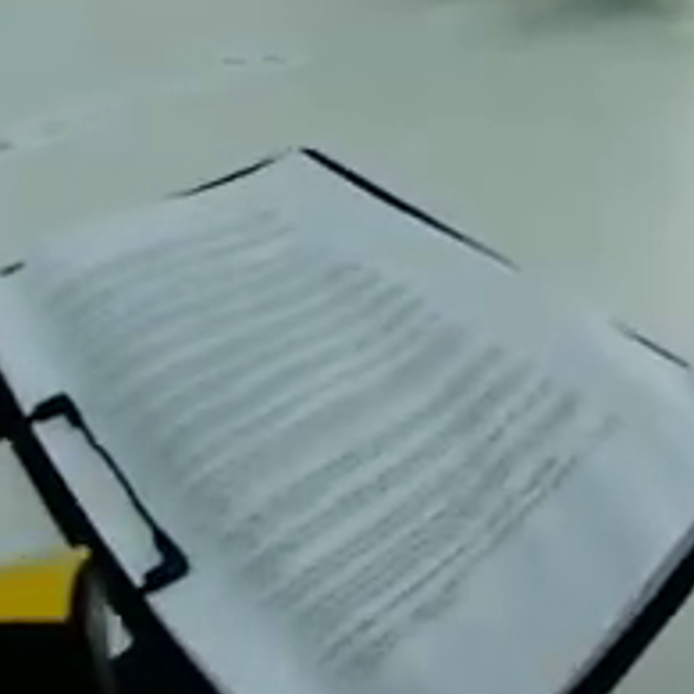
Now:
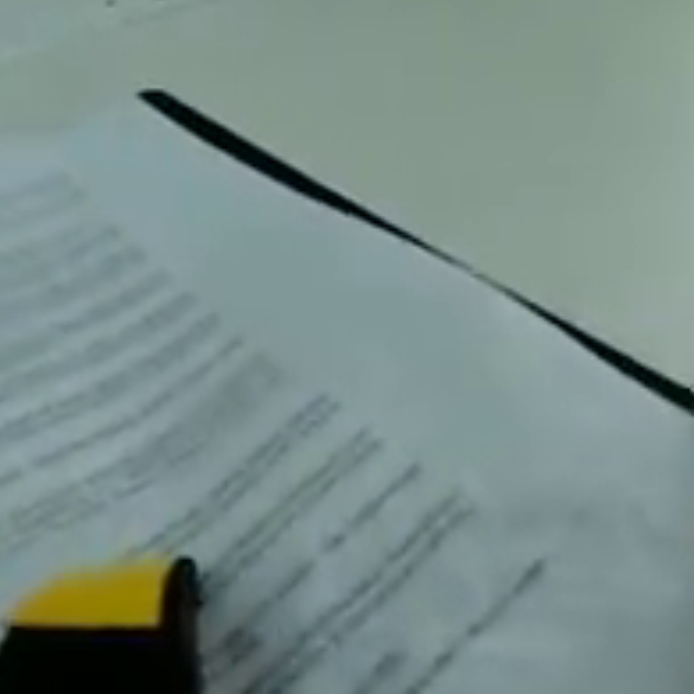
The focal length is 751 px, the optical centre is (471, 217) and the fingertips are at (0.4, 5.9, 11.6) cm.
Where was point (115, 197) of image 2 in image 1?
[315, 229]
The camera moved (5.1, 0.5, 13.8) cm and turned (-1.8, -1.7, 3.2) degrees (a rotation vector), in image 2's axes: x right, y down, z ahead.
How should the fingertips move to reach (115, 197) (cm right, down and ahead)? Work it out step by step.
In image 1: (315, 229)
Lens distortion: too large to triangulate
Depth ~ 22.5 cm
Right of the camera ~ -11.6 cm
Down from the camera ~ -0.6 cm
From the fingertips = (right, down, depth) - fingertips = (-11.6, -0.6, 22.5) - (0.4, 5.9, 11.6) = (-12.0, -6.5, 10.9) cm
Between the fingers? no
